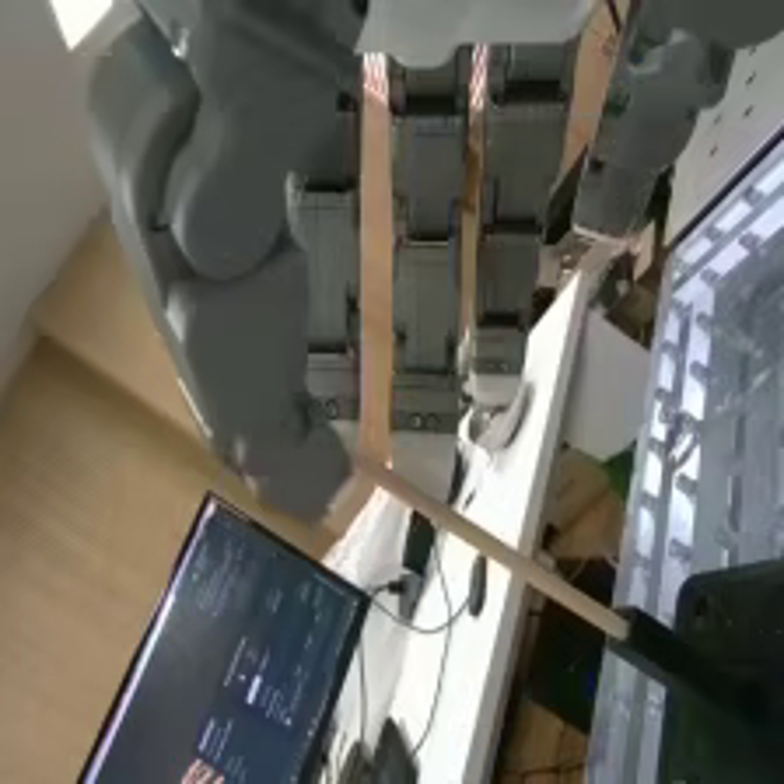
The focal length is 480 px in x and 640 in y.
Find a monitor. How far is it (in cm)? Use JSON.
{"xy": [239, 673], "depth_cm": 78.9}
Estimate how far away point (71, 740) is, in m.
2.226
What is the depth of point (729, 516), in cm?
19.8
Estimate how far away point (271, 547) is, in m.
0.845
